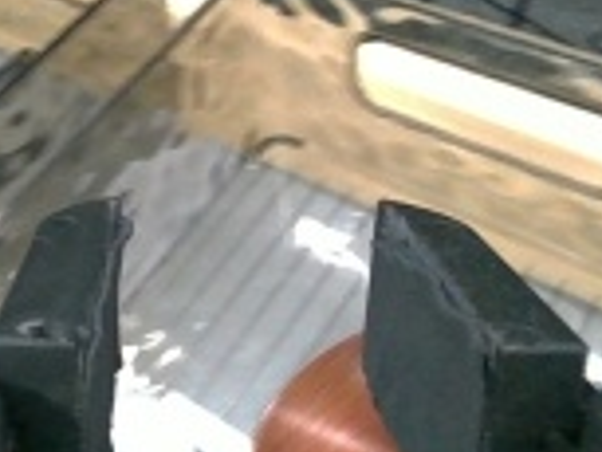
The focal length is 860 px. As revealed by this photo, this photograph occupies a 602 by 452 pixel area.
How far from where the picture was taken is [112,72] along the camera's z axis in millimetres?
261

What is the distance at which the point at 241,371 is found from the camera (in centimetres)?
25.3

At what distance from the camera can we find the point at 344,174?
0.956 feet

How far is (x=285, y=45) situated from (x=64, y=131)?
73mm

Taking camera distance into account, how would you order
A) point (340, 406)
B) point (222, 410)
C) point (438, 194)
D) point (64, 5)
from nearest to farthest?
point (340, 406), point (222, 410), point (438, 194), point (64, 5)

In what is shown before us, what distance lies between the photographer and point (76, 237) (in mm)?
89

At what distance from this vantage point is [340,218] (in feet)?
0.938

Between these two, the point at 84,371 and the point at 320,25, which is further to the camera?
the point at 320,25

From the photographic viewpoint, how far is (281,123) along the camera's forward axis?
0.964 ft

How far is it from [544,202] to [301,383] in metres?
0.088

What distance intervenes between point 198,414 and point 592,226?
0.403 ft

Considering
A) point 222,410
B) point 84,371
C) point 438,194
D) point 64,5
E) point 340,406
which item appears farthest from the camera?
point 64,5

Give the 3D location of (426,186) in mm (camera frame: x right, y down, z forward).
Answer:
(38, -13, 278)

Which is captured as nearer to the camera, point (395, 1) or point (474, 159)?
point (395, 1)

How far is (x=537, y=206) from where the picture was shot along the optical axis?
0.858 ft

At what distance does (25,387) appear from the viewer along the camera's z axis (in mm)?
68

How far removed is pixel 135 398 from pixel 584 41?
3.876 ft

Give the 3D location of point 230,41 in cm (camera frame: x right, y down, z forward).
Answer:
(-2.3, -5.8, 26.5)

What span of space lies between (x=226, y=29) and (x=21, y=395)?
0.668 feet

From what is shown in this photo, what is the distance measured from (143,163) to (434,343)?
0.739 feet

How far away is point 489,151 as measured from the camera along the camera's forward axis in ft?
0.849

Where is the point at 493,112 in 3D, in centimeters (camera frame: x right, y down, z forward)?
(5.2, -3.2, 24.7)

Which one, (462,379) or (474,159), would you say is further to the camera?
(474,159)
